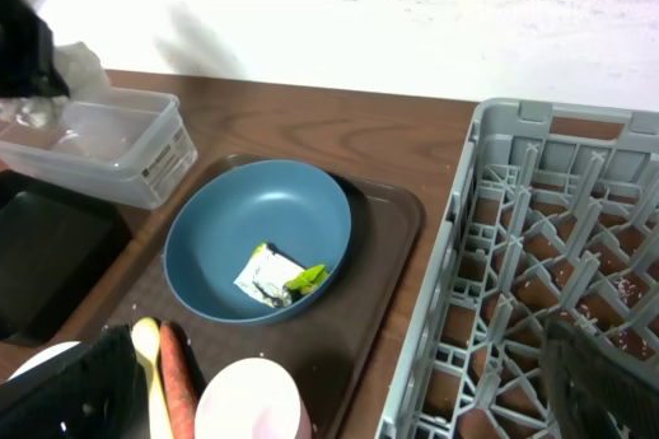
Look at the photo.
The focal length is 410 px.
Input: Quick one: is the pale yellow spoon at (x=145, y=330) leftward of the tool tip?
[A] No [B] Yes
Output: [B]
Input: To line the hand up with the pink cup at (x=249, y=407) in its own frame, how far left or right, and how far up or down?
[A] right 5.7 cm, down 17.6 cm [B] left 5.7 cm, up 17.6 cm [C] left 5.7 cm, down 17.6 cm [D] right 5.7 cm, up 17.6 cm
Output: [C]
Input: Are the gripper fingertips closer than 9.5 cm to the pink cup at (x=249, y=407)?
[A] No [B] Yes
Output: [A]
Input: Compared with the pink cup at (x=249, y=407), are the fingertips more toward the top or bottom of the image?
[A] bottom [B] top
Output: [B]
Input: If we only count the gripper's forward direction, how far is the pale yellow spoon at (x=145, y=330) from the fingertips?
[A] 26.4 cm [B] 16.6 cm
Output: [A]
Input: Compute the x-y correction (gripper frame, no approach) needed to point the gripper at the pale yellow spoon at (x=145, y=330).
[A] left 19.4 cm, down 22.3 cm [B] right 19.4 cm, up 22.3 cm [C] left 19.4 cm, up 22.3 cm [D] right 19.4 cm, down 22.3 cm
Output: [A]
